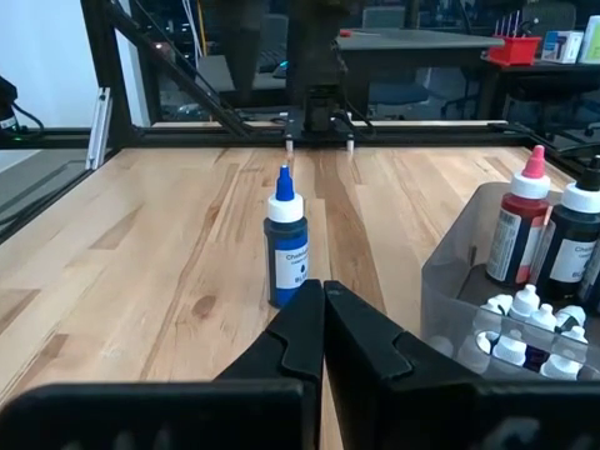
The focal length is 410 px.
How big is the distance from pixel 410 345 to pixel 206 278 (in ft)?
1.091

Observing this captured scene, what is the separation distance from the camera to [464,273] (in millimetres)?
371

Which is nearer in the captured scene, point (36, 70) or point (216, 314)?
point (216, 314)

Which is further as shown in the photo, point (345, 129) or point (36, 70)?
point (36, 70)

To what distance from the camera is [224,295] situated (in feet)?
1.178

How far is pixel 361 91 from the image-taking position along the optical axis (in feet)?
3.432

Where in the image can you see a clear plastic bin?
(468, 269)

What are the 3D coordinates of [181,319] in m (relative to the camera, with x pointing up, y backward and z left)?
(-0.078, -0.330, 0.097)

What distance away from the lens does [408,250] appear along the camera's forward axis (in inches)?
16.77

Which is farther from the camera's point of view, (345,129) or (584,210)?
(345,129)

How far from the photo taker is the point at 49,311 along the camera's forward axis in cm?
33.6

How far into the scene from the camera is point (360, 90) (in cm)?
104.6

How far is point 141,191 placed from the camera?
0.562m

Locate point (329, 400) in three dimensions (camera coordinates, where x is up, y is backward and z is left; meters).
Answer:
(-0.114, -0.263, -0.019)

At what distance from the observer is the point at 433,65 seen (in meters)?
1.028

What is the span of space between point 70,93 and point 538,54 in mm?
3443

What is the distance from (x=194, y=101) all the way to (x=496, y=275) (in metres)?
0.576

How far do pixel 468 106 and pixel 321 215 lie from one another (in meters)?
3.107
